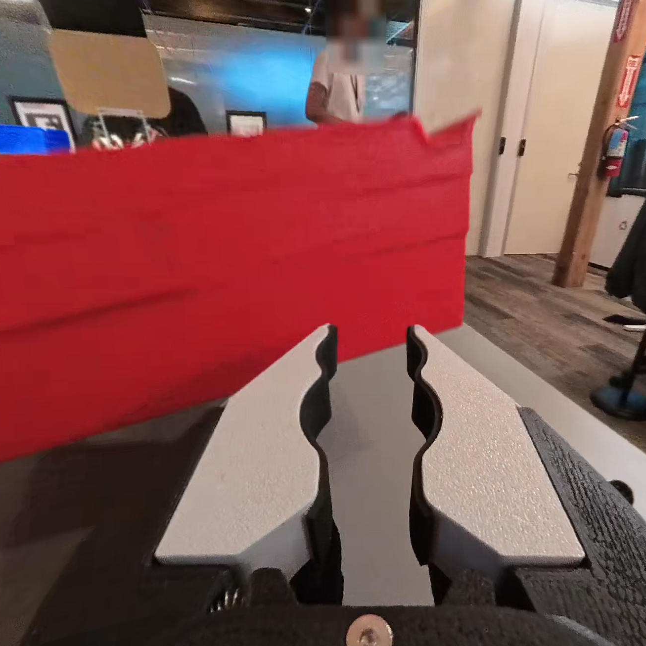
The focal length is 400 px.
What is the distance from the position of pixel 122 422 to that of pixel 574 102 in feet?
17.317

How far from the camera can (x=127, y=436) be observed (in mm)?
277

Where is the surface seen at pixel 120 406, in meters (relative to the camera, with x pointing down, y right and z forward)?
(0.037, -0.081, 0.174)

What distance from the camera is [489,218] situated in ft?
14.161

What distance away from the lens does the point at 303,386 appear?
4.02 inches

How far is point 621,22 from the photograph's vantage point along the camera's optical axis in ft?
8.918

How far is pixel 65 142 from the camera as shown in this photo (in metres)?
2.087

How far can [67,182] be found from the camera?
0.476 ft

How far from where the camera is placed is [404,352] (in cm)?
39.3

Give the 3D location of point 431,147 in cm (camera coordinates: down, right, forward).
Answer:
(-7.5, 4.9, 17.9)

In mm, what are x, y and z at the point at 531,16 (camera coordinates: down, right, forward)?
(-2756, 1954, 3754)

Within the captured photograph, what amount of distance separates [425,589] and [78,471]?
0.207 m

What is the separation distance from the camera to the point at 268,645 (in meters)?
0.047

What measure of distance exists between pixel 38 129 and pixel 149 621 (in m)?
2.282

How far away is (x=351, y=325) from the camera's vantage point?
0.192m
